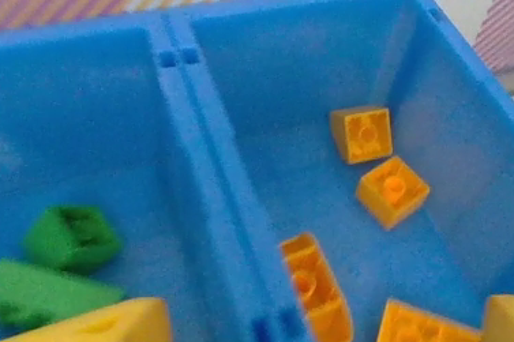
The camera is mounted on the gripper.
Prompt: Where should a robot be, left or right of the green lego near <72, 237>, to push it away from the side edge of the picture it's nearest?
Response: Left.

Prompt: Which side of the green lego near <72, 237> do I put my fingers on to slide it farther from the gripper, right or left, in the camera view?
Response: Right.

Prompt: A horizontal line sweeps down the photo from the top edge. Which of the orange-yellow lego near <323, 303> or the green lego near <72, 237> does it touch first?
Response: The green lego.

